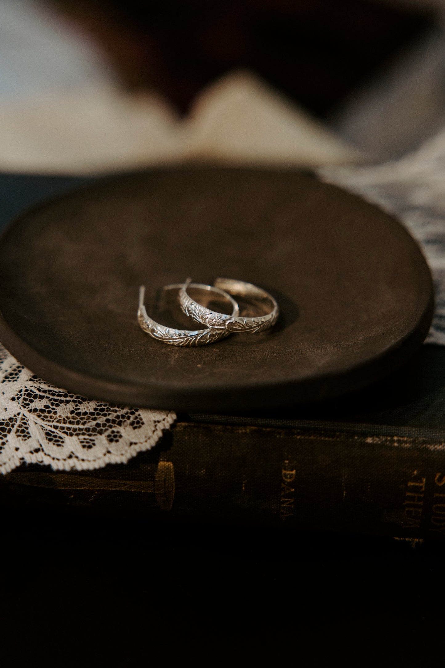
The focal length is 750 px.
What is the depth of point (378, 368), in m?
0.173
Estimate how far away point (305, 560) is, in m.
0.190
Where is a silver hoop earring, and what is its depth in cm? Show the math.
Pixel: (183, 333)
Opposite edges: (139, 323), (239, 312)
Size in the image = √((239 - 139)² + (323 - 312)²) = 101 px
True size ≈ 2.5 cm
Depth = focal length × true size / size in the image = 750 × 2.5 / 101 = 18.6 cm
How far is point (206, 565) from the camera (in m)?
0.188
